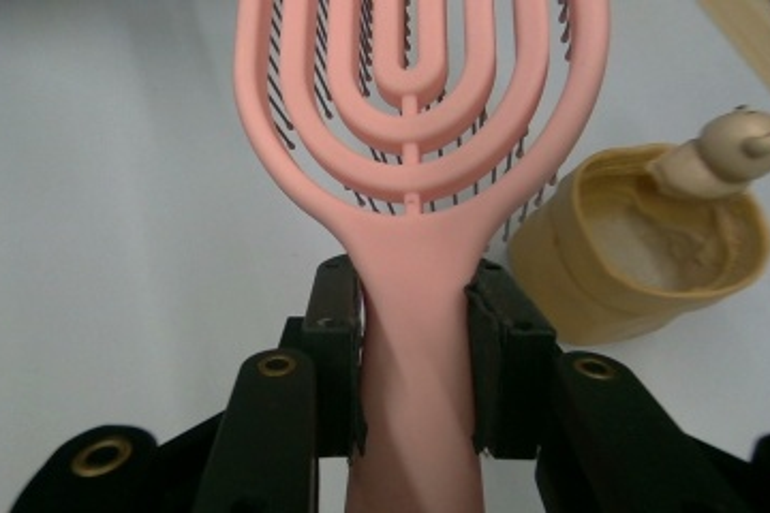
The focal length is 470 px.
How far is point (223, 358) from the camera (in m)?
0.22
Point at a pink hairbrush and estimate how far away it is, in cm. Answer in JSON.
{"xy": [413, 242], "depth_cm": 7.6}
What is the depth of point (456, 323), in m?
0.07
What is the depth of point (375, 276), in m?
0.08
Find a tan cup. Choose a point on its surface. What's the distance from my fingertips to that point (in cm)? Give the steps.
Where the fingertips would meet: pixel (397, 283), depth ≈ 11.2 cm
Tan cup: pixel (629, 255), depth ≈ 22.7 cm
Forward = object depth - fingertip depth = 22.7 - 11.2 = 11.5 cm
Right of the fingertips ≈ 12.3 cm
Down from the fingertips ≈ -0.7 cm
Distance = √(forward² + right² + down²) = √(11.5² + 12.3² + (-0.7)²) = 16.9 cm
